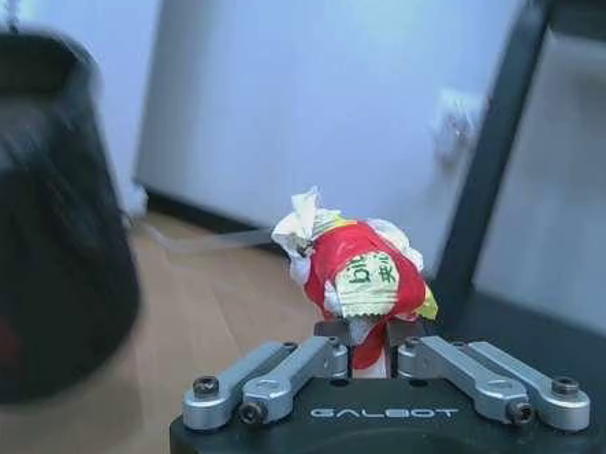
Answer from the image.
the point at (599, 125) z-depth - 91.0cm
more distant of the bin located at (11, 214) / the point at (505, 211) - the point at (505, 211)
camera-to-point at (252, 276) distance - 108.4cm
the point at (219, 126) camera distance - 123.4cm
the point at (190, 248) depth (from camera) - 116.6cm
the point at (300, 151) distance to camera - 115.9cm
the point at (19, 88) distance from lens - 49.1cm
